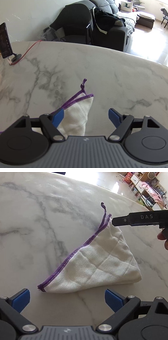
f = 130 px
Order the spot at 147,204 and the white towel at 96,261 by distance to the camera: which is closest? The white towel at 96,261, I think.
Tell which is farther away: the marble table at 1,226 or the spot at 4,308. The marble table at 1,226 is further.
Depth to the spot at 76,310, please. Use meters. 0.188 m from the camera.
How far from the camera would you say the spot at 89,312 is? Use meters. Maybe 0.195 m.
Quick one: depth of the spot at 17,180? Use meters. It's 0.289 m away.
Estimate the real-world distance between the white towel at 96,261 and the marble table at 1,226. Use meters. That's roughly 0.190 m.
